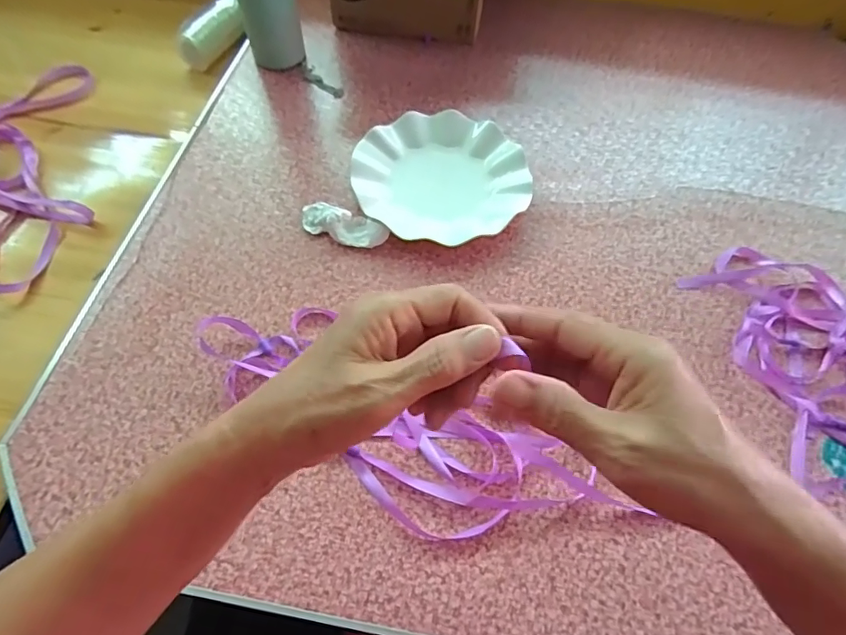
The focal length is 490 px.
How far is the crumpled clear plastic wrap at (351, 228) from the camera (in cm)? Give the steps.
Edge pixels: (302, 211), (387, 239)
Physical span ≈ 9.1 cm
Span in the image = √((387 - 302)² + (239 - 211)²) = 89 px
Depth = focal length × physical span / span in the image = 490 × 9.1 / 89 = 50.1 cm
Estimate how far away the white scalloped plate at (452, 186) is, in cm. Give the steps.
Edge pixels: (350, 177), (532, 177)
Physical span ≈ 19.7 cm
Span in the image = 532 - 350 = 182 px
Depth = focal length × physical span / span in the image = 490 × 19.7 / 182 = 53.0 cm
